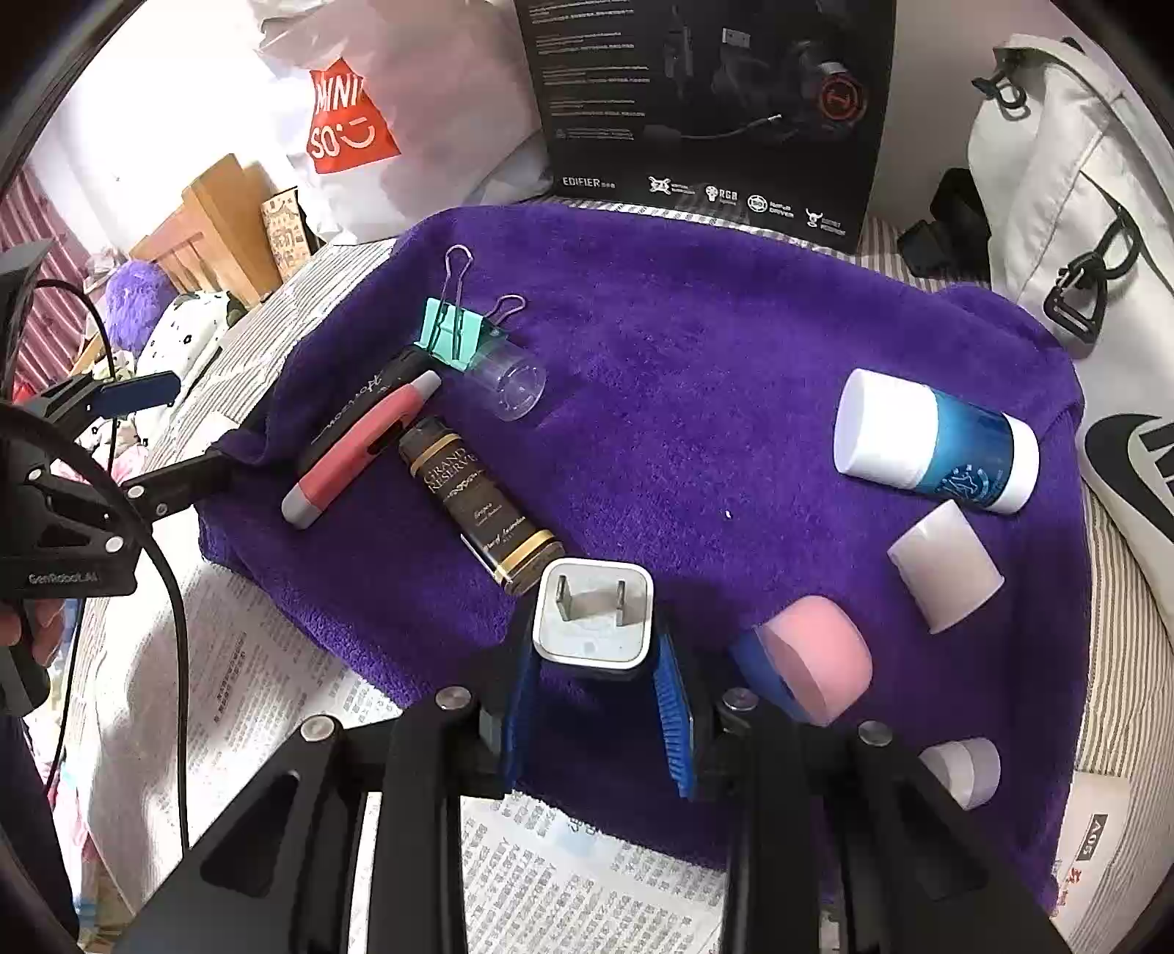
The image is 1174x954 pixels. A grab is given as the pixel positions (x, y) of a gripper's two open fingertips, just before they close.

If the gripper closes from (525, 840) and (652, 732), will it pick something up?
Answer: Yes

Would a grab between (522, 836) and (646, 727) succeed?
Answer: Yes

